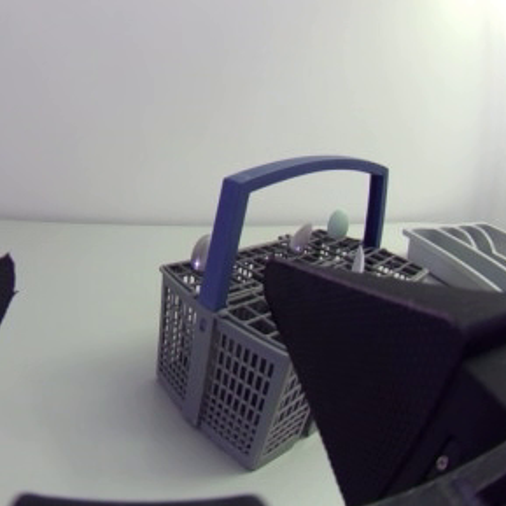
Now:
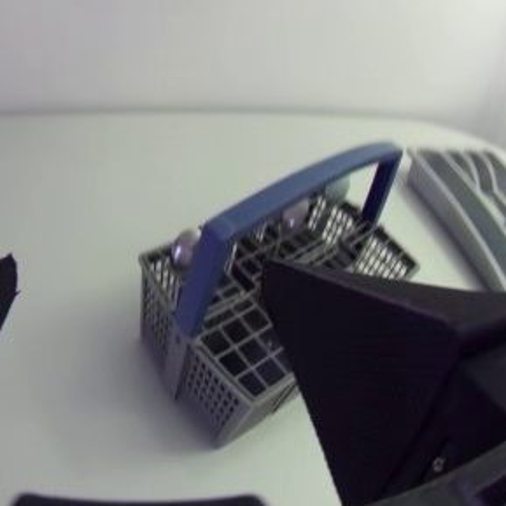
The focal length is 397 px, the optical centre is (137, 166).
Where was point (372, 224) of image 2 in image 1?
[375, 248]
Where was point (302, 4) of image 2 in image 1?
[293, 117]
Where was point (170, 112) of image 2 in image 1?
[178, 223]
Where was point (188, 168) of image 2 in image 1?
hidden
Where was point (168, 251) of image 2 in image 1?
[188, 264]
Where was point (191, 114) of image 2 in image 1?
[197, 225]
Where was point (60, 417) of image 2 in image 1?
[68, 444]
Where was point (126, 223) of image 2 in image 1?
[139, 296]
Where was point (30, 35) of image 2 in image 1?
[52, 143]
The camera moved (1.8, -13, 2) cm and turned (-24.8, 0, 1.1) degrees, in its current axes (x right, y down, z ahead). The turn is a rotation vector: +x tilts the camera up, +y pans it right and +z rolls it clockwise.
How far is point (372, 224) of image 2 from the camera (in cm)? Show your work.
In image 1: (375, 248)
Lens distortion: too large to triangulate
Depth by eye ≈ 32.7 cm
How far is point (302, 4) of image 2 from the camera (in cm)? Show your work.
In image 1: (293, 117)
Lens distortion: too large to triangulate
Depth by eye ≈ 66.0 cm
